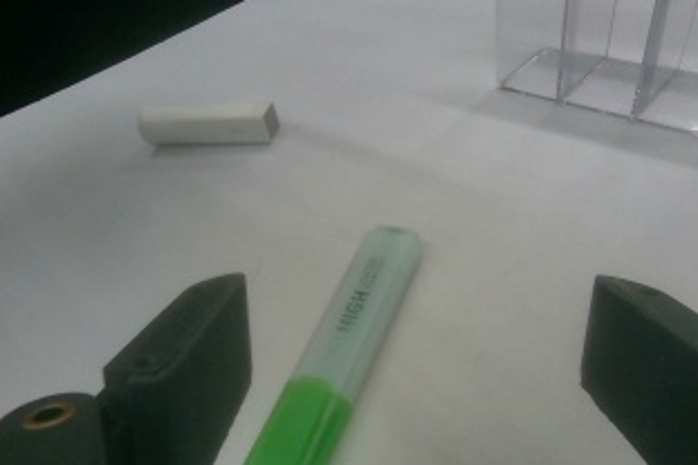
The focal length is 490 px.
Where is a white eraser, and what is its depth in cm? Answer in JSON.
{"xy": [209, 124], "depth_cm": 30.2}
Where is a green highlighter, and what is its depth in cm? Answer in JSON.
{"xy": [340, 380], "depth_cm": 16.5}
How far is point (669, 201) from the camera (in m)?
0.211
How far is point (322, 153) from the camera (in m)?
0.285
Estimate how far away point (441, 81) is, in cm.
31.7
